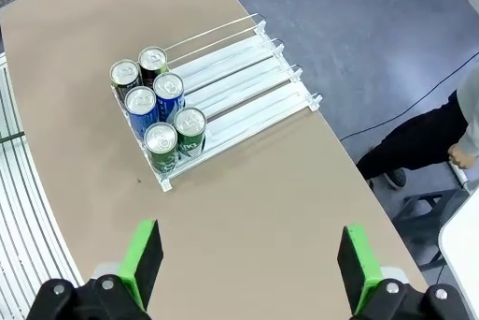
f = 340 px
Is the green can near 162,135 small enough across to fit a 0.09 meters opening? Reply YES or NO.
YES
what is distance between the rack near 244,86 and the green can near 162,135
roughly 0.267 meters
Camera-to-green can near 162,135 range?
roughly 0.512 meters
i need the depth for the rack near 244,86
roughly 0.722 meters
